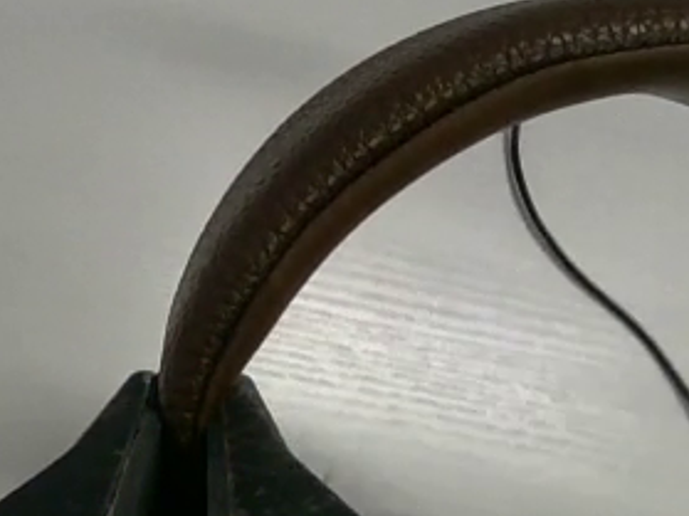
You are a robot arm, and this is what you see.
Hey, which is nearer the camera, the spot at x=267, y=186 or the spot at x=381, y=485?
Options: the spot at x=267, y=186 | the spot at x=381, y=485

the spot at x=267, y=186

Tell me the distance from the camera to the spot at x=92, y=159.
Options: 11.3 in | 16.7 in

11.3 in

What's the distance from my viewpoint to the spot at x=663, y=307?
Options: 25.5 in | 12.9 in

12.9 in

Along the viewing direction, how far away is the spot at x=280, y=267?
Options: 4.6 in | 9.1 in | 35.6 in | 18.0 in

4.6 in

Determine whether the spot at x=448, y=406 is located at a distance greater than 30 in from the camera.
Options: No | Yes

No

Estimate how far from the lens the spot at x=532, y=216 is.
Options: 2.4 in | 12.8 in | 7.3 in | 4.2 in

12.8 in

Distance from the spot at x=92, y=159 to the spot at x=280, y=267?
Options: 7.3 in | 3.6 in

7.3 in

